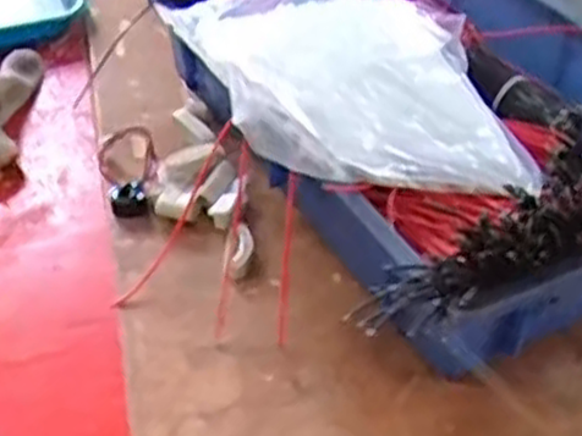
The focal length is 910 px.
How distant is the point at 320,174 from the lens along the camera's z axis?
0.561m

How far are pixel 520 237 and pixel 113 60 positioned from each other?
505mm

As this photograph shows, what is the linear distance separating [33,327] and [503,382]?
0.299 meters

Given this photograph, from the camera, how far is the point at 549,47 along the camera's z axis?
0.762 m

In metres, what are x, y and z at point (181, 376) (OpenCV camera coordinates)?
(-0.065, 0.095, 0.545)

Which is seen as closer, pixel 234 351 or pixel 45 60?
pixel 234 351

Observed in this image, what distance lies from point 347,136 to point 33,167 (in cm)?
28.4

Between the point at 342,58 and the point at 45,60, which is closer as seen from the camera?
the point at 342,58

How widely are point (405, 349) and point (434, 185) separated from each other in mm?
103

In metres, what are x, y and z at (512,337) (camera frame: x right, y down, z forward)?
(0.129, 0.069, 0.527)

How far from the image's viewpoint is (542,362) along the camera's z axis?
0.544m

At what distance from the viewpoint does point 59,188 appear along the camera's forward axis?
70.1 cm

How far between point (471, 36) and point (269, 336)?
1.072 ft

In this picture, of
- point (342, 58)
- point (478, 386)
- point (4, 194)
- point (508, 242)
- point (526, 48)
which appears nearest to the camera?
point (508, 242)

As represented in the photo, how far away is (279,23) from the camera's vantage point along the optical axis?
622 mm

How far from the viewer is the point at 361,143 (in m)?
0.566

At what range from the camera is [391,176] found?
0.559 m

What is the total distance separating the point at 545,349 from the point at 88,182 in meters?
0.360

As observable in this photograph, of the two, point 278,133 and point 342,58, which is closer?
point 278,133

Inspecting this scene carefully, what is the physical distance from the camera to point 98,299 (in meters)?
0.606

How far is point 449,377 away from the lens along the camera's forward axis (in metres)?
0.539

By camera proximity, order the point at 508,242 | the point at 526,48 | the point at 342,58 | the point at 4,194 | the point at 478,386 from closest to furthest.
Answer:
the point at 508,242 → the point at 478,386 → the point at 342,58 → the point at 4,194 → the point at 526,48

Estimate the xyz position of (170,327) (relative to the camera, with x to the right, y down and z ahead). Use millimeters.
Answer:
(-75, 69, 575)
